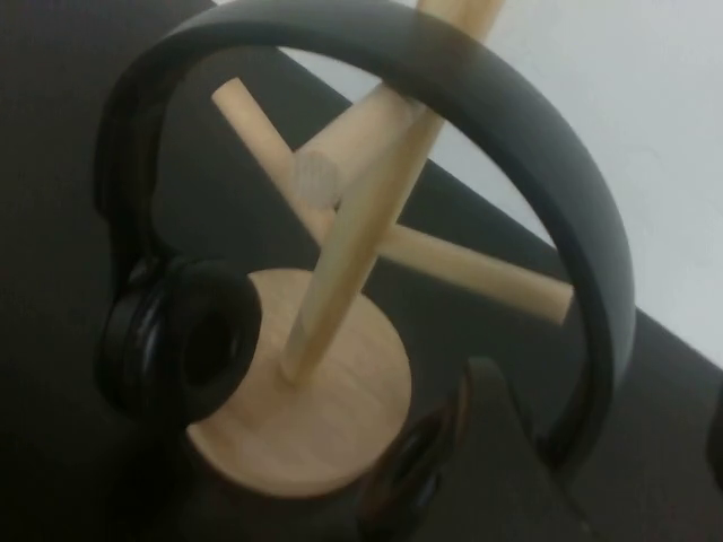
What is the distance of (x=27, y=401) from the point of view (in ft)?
1.07

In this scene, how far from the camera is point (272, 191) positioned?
0.47 metres

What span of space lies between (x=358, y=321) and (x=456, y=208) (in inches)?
6.04

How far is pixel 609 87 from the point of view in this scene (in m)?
0.43

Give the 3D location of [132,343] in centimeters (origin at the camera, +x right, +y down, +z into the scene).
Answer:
(-8.2, 2.4, 25.7)

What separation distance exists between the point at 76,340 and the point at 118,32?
0.944ft

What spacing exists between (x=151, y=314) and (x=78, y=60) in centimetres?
31.9

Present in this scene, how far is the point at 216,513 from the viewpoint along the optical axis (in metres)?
0.32

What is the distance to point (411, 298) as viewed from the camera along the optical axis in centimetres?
44.1

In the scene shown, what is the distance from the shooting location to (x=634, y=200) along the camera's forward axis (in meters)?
0.46

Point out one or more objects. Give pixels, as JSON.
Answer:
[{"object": "headband", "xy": [578, 419]}]

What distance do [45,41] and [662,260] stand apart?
463mm

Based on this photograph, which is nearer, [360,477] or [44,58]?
[360,477]

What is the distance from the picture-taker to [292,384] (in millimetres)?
364

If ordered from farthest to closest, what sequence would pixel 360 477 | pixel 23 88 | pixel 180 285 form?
pixel 23 88 → pixel 360 477 → pixel 180 285

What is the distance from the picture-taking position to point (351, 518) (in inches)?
13.01

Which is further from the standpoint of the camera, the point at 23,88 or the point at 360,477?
the point at 23,88

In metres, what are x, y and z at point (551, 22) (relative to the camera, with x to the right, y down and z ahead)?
(0.124, -0.160, 0.429)
